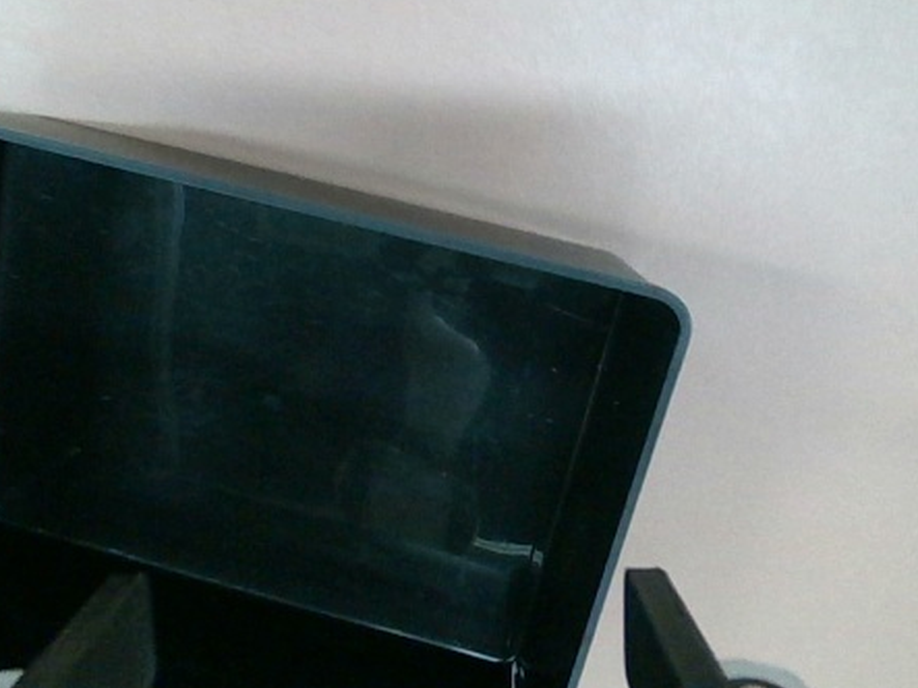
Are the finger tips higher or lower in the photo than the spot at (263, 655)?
Higher
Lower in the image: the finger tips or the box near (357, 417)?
The finger tips
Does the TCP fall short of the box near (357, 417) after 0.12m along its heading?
Yes
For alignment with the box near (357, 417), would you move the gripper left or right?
left
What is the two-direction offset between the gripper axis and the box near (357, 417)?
Left: 0.029m; down: 0.030m
